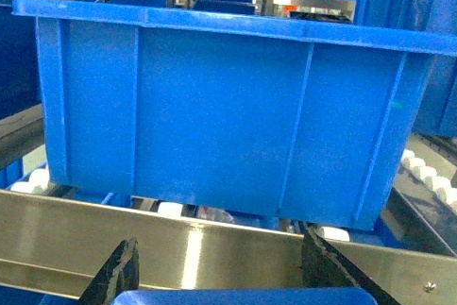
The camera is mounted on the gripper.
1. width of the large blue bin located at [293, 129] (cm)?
The large blue bin located at [293, 129] is roughly 16.0 centimetres across.
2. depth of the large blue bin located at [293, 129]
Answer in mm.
The large blue bin located at [293, 129] is at a depth of 308 millimetres.
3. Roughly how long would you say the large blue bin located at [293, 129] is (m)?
The longest visible dimension of the large blue bin located at [293, 129] is 0.303 metres.
